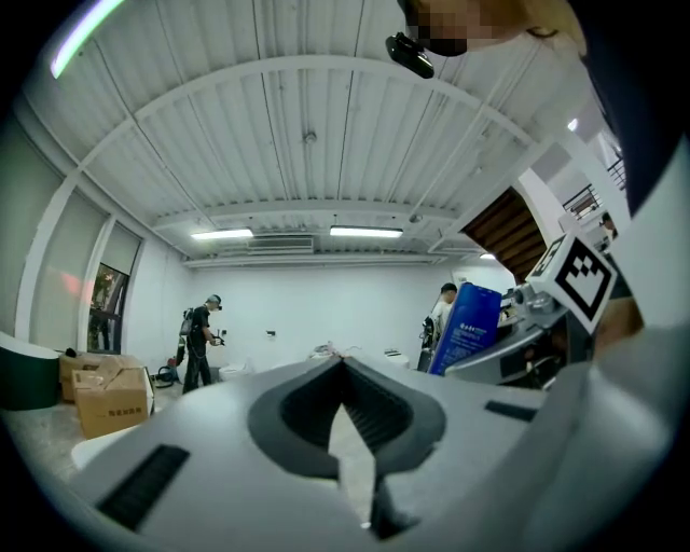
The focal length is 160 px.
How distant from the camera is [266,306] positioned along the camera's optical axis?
3.208m

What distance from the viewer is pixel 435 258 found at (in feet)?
11.631

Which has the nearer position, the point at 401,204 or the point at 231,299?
the point at 401,204

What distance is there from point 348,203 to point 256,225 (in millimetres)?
1680

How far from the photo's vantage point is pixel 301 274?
351.6 centimetres

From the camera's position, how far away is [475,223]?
251.8cm

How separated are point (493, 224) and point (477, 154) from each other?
1.513m

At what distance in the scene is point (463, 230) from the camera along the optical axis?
2713 millimetres

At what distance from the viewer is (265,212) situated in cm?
206.1

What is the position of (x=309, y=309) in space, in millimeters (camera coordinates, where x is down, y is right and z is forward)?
(689, -708, 3294)

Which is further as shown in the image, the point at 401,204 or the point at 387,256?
the point at 387,256

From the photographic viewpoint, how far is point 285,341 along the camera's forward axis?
9.948 feet

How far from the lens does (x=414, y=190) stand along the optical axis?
2106 mm

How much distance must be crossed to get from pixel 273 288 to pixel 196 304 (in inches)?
76.90

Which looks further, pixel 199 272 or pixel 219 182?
pixel 199 272

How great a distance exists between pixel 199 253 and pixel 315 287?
2969mm

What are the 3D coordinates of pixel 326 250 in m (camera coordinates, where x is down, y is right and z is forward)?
(-0.603, -0.417, 3.710)

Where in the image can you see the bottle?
(468, 328)
